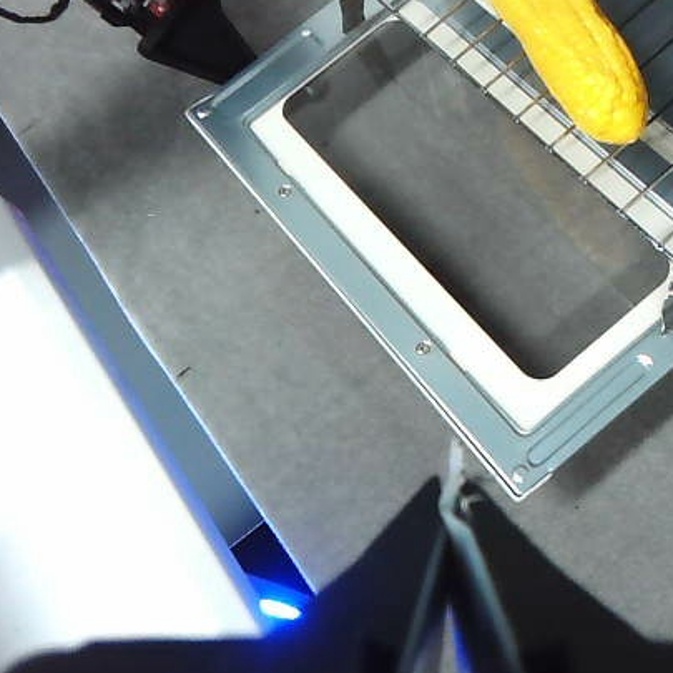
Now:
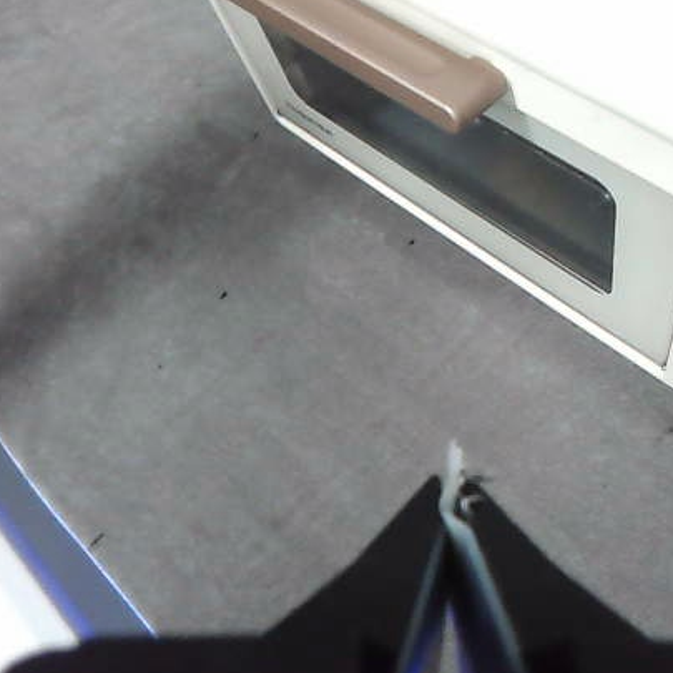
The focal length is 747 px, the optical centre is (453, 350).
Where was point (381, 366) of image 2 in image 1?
[478, 237]
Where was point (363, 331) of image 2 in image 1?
[463, 199]
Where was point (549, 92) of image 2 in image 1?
out of view
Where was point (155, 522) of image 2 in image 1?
[240, 363]
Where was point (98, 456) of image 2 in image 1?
[191, 292]
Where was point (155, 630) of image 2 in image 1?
[232, 464]
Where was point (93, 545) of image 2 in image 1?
[179, 376]
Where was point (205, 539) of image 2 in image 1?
[286, 385]
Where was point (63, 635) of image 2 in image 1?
[147, 456]
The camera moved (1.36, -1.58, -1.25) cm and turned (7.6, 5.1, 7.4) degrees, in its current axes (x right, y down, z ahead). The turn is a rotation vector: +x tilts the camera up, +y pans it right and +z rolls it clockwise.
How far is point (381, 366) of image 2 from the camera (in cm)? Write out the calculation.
Same point in image 1: (478, 237)
Lens distortion: small
Corrected for the turn = (478, 237) rotated by (-7.6, -5.1, -7.4) degrees = (403, 339)
Parallax in y = 339 - 366 = -27 px
Pixels from centre = 339 - 350 = -11 px
Depth = (focal length * move down - pixels from centre * move ahead) / parallax = (747 * (-1.58) - (-11) * (-1.25)) / (-27) = (-1180.26 - 13.75) / (-27) = -1194.01 / (-27) = 44.2 cm
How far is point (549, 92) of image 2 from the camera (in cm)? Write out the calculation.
Same point in image 1: out of view, so can't triangulate
Depth ~ 25.4 cm
